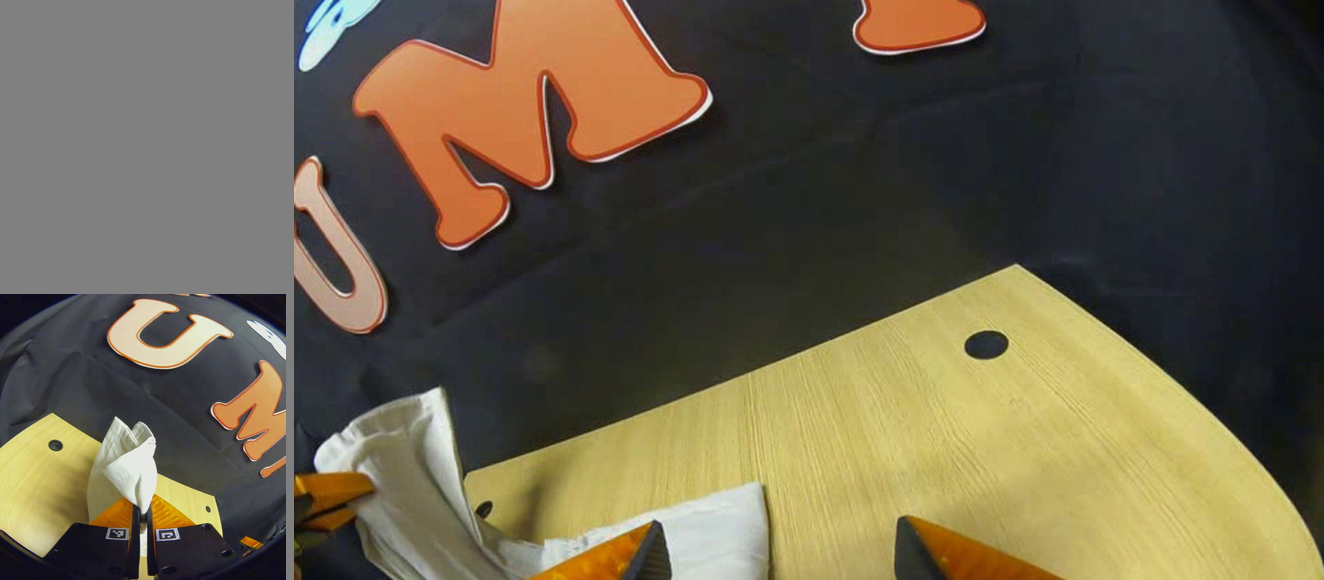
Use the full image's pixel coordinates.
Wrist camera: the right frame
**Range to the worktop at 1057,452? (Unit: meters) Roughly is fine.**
I'd estimate 0.32 meters.

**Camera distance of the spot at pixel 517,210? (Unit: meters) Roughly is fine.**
0.39 meters.

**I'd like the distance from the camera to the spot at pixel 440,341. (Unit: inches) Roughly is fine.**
Approximately 18 inches.

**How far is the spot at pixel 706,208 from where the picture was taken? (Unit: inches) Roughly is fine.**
Depth: 18 inches.

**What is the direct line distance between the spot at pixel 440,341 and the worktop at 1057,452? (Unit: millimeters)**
I'd say 767 millimeters.

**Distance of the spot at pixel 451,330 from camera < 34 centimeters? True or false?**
false

